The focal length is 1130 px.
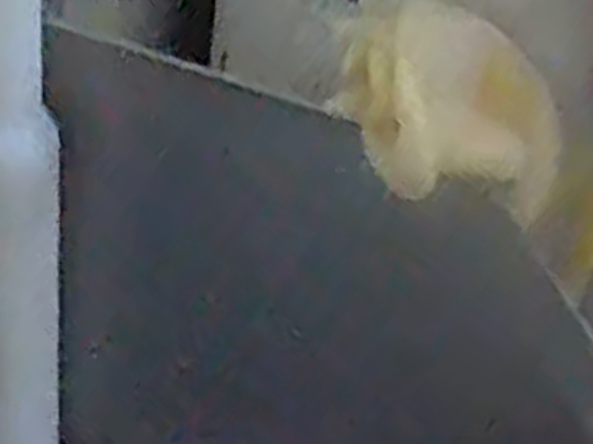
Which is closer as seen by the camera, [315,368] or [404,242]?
[404,242]

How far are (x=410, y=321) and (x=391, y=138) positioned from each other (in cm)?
13.0

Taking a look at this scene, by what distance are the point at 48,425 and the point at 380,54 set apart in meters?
0.338

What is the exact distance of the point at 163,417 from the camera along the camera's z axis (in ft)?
2.285

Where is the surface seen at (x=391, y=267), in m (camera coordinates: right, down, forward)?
(0.049, 0.024, 0.590)

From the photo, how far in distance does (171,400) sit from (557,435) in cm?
23.1

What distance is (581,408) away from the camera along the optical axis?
580 millimetres

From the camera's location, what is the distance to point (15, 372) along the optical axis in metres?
0.673

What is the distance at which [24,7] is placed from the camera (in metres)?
0.545

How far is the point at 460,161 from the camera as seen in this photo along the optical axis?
512 mm

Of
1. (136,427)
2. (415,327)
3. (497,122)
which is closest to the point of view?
(497,122)

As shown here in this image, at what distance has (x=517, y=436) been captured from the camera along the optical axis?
0.608 meters

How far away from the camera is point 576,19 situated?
0.575m

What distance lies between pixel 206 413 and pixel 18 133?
0.215 metres

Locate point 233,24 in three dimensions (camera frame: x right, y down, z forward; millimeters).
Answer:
(-39, -121, 691)

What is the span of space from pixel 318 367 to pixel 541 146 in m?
0.189

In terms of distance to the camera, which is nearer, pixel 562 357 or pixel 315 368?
pixel 562 357

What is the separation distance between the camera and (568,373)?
573 millimetres

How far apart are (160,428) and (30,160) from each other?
0.203 meters

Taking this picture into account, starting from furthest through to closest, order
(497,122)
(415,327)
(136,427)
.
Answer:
1. (136,427)
2. (415,327)
3. (497,122)

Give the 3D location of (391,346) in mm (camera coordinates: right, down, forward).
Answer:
(51, 68, 619)

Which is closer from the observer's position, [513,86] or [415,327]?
[513,86]

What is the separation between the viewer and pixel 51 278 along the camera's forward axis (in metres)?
0.642
